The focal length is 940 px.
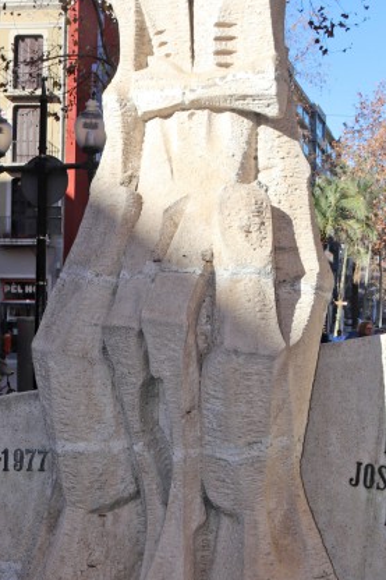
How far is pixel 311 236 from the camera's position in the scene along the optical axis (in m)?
4.31

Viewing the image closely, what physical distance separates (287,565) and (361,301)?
225ft

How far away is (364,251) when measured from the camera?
46.9 metres

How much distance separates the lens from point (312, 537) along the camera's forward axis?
4196 mm

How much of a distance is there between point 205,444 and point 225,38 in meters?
1.83

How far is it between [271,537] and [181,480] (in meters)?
0.46

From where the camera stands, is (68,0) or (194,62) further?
(68,0)

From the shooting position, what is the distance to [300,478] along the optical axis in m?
4.25

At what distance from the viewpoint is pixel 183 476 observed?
408 centimetres

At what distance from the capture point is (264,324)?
13.0ft

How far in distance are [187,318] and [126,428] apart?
66 cm

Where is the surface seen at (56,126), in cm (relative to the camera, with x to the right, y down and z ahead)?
(-536, -638, 3725)

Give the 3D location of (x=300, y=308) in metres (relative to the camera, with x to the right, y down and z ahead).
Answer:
(0.47, 0.08, 4.16)

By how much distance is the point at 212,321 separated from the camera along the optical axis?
4133 millimetres

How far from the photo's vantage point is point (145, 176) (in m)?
4.51

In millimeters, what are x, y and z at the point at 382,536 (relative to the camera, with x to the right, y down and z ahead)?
(895, 1160, 4409)

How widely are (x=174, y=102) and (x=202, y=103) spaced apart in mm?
140

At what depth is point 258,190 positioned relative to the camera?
419 centimetres

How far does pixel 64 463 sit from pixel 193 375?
0.73 m

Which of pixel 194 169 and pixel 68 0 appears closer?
pixel 194 169

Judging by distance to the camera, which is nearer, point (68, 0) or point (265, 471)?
point (265, 471)
